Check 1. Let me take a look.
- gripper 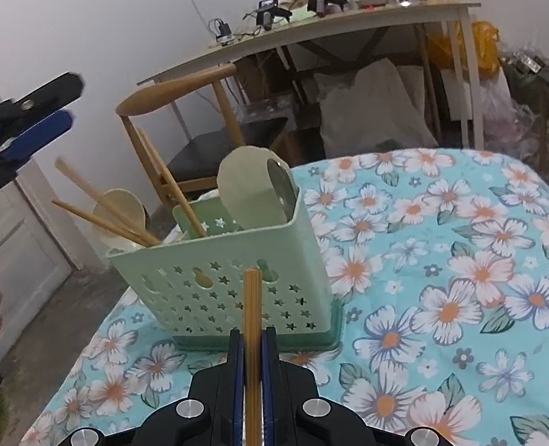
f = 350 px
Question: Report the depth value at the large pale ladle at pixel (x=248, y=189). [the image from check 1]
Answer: 28cm

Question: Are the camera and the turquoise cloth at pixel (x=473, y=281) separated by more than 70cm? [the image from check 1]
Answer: no

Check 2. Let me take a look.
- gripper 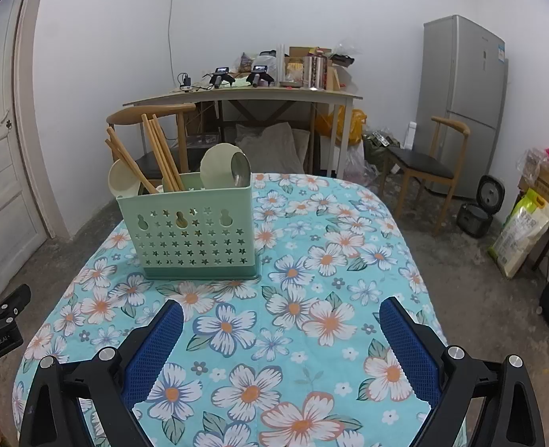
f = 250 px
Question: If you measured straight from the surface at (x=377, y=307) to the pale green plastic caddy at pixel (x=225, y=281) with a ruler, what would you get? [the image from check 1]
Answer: 15cm

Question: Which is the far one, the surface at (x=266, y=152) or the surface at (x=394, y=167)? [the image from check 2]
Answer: the surface at (x=394, y=167)

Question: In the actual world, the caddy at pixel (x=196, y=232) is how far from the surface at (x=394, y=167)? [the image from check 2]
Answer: 226cm

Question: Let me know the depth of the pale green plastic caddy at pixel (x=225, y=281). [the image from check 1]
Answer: 28cm

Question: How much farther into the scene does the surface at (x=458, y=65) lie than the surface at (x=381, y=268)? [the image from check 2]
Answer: 82cm

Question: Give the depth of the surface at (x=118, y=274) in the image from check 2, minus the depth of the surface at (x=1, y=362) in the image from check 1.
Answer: -86cm

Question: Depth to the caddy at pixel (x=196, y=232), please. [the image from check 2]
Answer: 31cm

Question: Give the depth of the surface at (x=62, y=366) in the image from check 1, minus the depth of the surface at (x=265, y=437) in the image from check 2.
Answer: 93cm

